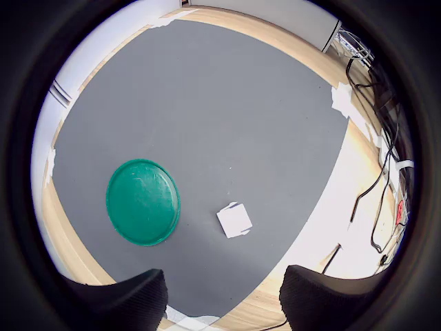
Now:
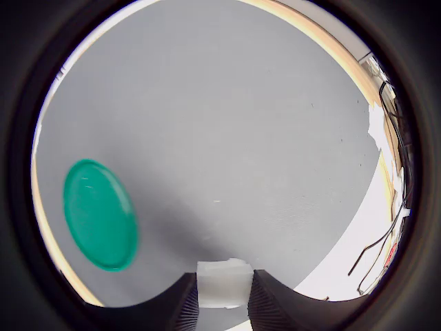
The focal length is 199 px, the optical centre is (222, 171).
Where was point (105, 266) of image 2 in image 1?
[151, 241]
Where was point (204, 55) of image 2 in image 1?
[204, 81]
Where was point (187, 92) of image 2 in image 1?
[200, 107]
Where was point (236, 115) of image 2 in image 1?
[232, 117]
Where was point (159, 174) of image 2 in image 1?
[192, 159]
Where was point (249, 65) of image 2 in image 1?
[234, 83]
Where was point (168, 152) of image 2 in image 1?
[195, 145]
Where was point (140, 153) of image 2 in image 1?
[176, 149]
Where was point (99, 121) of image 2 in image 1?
[138, 133]
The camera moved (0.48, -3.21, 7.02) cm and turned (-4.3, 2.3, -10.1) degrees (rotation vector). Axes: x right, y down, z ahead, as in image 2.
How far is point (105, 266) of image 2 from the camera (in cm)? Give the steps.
Same point in image 1: (151, 241)
Lens distortion: too large to triangulate
Depth ≈ 9.9 cm
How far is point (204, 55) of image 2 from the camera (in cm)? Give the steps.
Same point in image 1: (204, 81)
Lens distortion: too large to triangulate
Depth ≈ 11.7 cm
